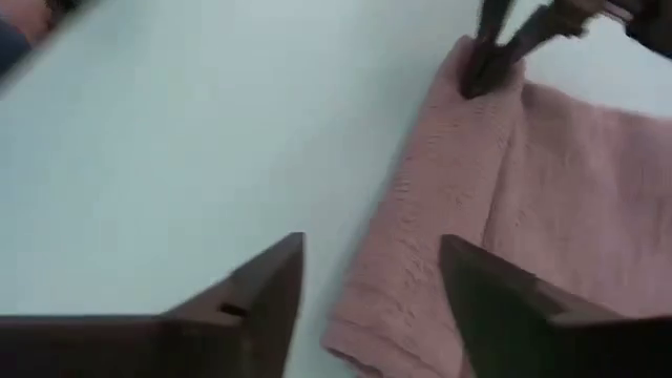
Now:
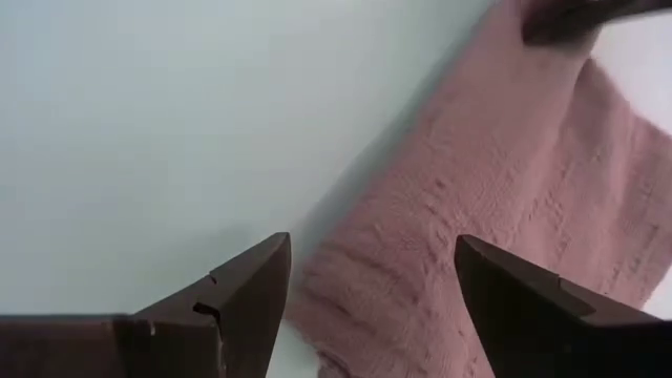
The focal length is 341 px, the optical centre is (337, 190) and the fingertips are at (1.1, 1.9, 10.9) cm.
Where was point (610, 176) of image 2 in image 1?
[593, 170]
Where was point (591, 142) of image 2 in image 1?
[561, 148]
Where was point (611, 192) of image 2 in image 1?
[600, 183]
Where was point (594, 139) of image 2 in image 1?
[563, 144]
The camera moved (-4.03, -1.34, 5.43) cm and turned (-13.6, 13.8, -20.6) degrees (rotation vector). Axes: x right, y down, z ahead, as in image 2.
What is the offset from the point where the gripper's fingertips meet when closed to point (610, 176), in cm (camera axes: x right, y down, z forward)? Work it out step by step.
In image 1: (593, 170)
Lens distortion: small
Without the rotation = (593, 170) rotated by (13.6, -13.8, 20.6) degrees = (491, 164)
Disparity in x = 491 − 610 = -119 px
Pixels from centre = 491 − 337 = 154 px
Depth = (focal length × move right − pixels from centre × move ahead) ÷ disparity = (341 × (-4.03) − 154 × 5.43) ÷ (-119) = (-1374.23 − 836.22) ÷ (-119) = -2210.45 ÷ (-119) = 18.6 cm
Right of the camera ≈ 15.1 cm
Down from the camera ≈ -0.7 cm
Offset = (right, down, depth) − fingertips = (15.1, -0.7, 18.6) − (1.1, 1.9, 10.9) = (14.0, -2.6, 7.7) cm
Between the fingers? no
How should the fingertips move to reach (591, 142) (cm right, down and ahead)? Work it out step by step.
In image 1: (561, 148)
Lens distortion: small
Without the rotation = (561, 148) rotated by (13.6, -13.8, 20.6) degrees = (477, 136)
Disparity in x = 477 − 591 = -114 px
Pixels from centre = 477 − 337 = 140 px
Depth = (focal length × move right − pixels from centre × move ahead) ÷ disparity = (341 × (-4.03) − 140 × 5.43) ÷ (-114) = (-1374.23 − 760.2) ÷ (-114) = -2134.43 ÷ (-114) = 18.7 cm
Right of the camera ≈ 14.1 cm
Down from the camera ≈ -2.7 cm
Offset = (right, down, depth) − fingertips = (14.1, -2.7, 18.7) − (1.1, 1.9, 10.9) = (13.0, -4.6, 7.8) cm
Between the fingers? no
